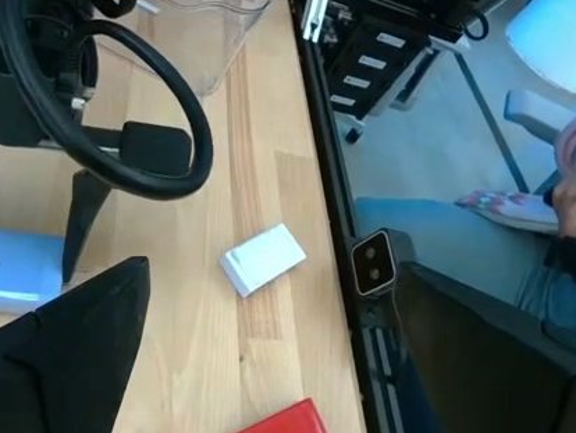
<question>Suppose the image is mirrored top-to-bottom; is the white block at 256,262 then positioned higher in it than the red plug block at 281,425?
A: yes
B: no</question>
<answer>B</answer>
<question>If the image is covered over from the bottom upward, is the red plug block at 281,425 hidden before the white block at 256,262?
A: no
B: yes</question>
<answer>B</answer>
